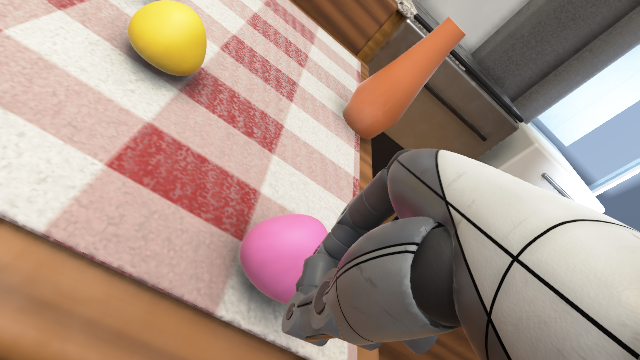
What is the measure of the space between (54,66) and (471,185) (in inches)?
12.93

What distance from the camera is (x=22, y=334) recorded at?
181 millimetres

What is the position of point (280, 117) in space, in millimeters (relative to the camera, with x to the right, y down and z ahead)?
(-51, -81, 456)

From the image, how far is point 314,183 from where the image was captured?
0.415 meters

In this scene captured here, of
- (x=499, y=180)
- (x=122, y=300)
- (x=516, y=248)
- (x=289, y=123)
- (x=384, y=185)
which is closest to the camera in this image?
(x=516, y=248)

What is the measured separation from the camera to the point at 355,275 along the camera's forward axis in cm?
9.7

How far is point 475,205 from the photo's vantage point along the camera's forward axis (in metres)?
0.081

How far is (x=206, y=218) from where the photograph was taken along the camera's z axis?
0.286m

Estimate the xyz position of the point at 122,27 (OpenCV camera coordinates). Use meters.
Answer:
(-0.204, -0.157, 0.362)

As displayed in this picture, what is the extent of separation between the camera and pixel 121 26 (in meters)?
0.362

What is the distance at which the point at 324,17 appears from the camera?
0.844m

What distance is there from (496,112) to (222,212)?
1.337 metres

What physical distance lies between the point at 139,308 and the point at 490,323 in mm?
223

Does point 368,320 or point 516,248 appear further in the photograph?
point 368,320

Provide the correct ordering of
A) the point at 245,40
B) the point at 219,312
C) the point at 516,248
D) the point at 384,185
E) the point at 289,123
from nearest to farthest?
the point at 516,248 → the point at 384,185 → the point at 219,312 → the point at 289,123 → the point at 245,40

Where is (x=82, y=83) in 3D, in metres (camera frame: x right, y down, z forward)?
(-0.195, -0.079, 0.288)

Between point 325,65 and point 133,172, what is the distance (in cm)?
49.1

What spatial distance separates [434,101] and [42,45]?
50.18 inches

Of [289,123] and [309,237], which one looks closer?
[309,237]

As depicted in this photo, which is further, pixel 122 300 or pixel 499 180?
pixel 122 300

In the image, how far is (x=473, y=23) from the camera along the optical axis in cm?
158.6

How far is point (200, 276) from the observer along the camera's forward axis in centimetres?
25.2

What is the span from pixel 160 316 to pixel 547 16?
5.662ft
